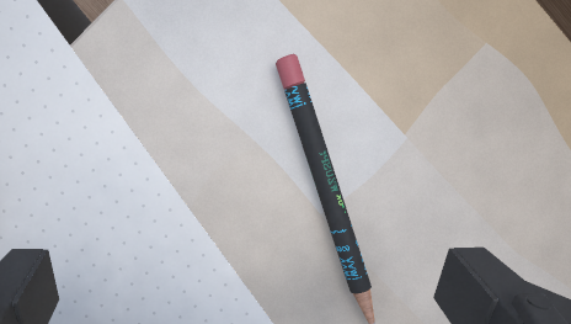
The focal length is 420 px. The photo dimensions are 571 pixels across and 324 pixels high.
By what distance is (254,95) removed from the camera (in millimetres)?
197

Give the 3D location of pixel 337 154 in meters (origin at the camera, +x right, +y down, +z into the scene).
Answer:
(0.022, -0.003, 0.205)

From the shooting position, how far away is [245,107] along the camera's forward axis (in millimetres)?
196

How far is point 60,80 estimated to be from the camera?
0.178m

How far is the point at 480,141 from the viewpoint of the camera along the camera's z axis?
21.8 centimetres

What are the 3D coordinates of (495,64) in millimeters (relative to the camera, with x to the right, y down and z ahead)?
(94, -44, 219)

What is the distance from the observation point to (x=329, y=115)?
20.4 cm

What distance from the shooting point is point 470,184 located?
0.714ft

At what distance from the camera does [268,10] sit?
0.198 meters

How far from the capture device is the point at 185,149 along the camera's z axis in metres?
0.191
